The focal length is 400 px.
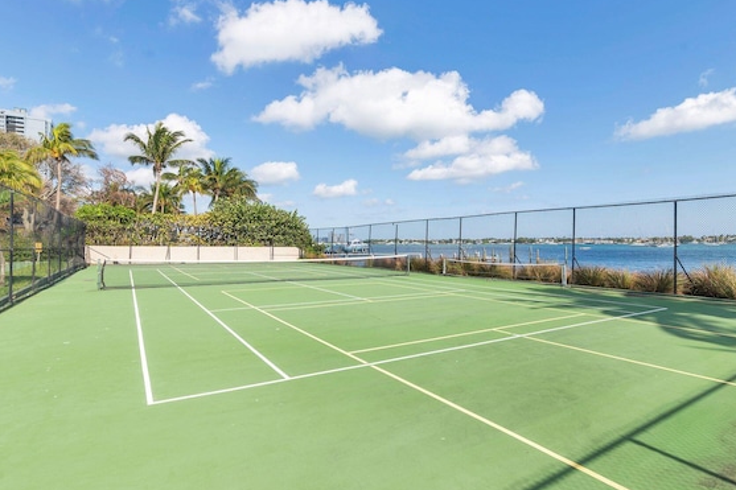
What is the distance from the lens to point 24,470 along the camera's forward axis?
9.26 ft

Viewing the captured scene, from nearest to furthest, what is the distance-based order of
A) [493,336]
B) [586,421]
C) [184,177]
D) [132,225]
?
[586,421] → [493,336] → [132,225] → [184,177]

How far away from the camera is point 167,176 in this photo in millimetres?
44366

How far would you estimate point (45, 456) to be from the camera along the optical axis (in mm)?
3021

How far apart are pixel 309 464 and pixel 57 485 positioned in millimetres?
1614

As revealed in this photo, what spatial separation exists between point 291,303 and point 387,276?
9695mm

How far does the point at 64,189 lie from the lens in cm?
4043

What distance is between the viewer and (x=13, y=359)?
549 cm

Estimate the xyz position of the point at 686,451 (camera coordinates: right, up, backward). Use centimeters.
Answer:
(245, -159, -299)

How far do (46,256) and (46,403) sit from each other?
13.3 metres

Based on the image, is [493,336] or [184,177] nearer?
[493,336]

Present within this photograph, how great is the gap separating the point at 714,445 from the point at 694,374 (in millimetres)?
2177

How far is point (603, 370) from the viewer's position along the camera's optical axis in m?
4.97

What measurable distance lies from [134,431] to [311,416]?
57.9 inches

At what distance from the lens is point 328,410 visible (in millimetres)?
3806

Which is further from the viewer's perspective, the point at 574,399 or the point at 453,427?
the point at 574,399

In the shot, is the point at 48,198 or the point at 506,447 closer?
the point at 506,447

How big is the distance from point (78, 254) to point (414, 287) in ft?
66.6

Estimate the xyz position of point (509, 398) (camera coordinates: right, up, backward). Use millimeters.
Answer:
(1464, -1587, -4076)

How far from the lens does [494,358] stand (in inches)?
218

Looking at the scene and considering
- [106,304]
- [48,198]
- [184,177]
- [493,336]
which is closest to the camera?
[493,336]

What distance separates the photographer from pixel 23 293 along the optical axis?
11.4 metres

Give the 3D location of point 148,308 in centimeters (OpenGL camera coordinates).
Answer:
(-522, -153, -974)
